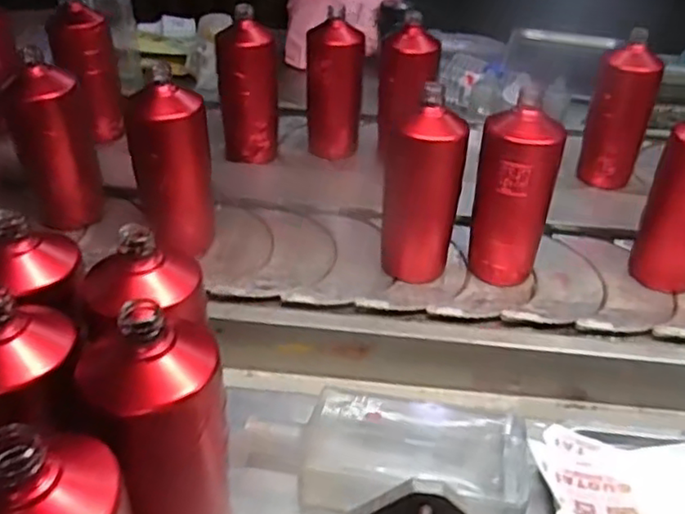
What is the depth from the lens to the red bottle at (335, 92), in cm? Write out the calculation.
Opposite edges: (337, 6), (332, 160)
True span across the view ~ 22.4 cm
Span in the image = sqrt((337 - 332)**2 + (160 - 6)**2) = 154 px
Focal length ~ 640 px
Depth = focal length * true span / span in the image = 640 * 22.4 / 154 = 93.1 cm
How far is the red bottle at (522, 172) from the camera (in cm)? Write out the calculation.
Opposite edges: (531, 83), (502, 286)
True span across the view ~ 21.9 cm
Span in the image = sqrt((531 - 502)**2 + (286 - 83)**2) = 205 px
Depth = focal length * true span / span in the image = 640 * 21.9 / 205 = 68.4 cm
